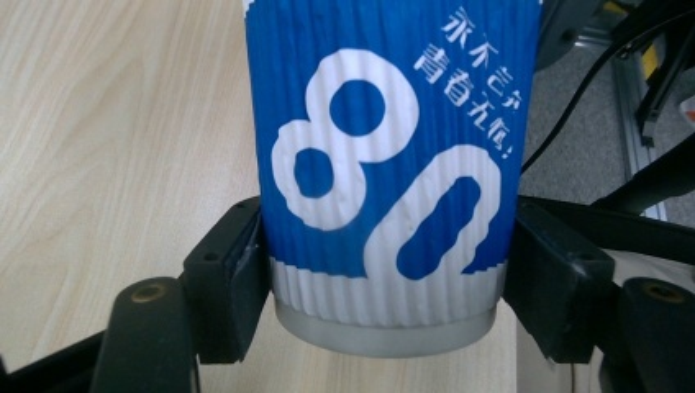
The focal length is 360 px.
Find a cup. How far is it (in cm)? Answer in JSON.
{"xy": [392, 77], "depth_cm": 6.0}
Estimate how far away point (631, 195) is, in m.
0.418
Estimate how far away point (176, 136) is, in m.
0.203
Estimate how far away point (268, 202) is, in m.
0.077
